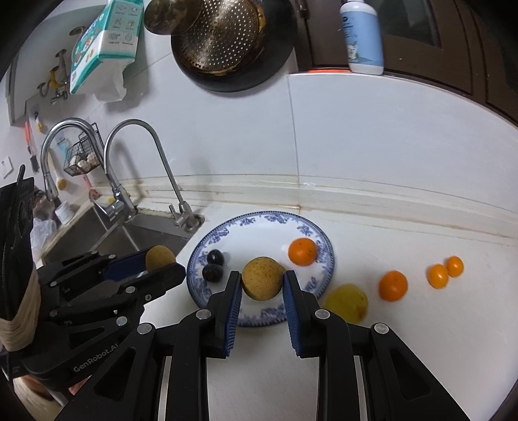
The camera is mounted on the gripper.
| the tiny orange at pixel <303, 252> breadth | 40 mm |
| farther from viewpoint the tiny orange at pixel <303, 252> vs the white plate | the white plate |
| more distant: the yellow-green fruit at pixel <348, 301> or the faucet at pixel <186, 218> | the faucet |
